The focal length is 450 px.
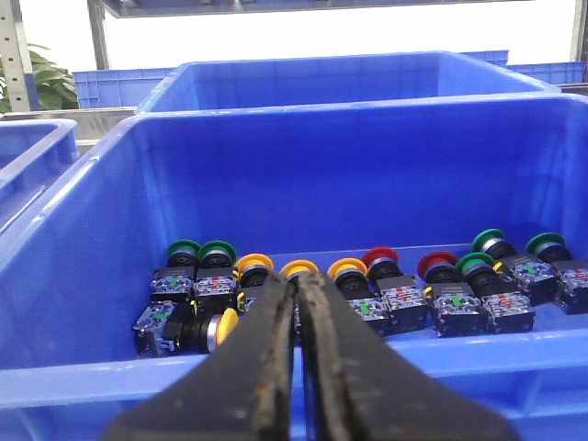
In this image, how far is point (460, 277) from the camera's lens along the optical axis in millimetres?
407

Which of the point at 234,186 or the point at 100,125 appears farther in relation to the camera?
the point at 100,125

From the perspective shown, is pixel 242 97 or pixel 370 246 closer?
pixel 370 246

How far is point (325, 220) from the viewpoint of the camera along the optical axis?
0.47m

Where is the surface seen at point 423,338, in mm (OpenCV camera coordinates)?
(105, 113, 375)

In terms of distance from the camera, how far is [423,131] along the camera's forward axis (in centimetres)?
43.2

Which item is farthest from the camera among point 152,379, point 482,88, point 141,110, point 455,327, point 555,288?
point 482,88

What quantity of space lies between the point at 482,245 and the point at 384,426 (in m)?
0.43

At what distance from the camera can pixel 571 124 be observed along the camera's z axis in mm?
426

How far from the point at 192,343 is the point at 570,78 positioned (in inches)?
52.96

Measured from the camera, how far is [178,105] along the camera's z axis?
59.1cm

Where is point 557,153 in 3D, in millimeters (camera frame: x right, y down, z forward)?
(255, -46, 444)

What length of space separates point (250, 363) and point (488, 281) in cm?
36.4

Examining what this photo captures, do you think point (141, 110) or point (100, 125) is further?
point (100, 125)

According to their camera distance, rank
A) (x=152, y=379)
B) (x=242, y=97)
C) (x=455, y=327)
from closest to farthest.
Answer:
1. (x=152, y=379)
2. (x=455, y=327)
3. (x=242, y=97)

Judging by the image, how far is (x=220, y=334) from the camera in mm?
341

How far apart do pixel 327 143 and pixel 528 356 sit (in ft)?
0.97

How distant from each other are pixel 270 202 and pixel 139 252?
0.443 feet

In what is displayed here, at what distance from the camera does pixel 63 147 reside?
37.6cm

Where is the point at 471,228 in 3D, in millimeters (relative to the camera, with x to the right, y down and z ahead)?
(187, 28, 483)

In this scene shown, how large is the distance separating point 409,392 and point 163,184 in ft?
1.31

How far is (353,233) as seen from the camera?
0.47 m

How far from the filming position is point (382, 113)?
0.42 m
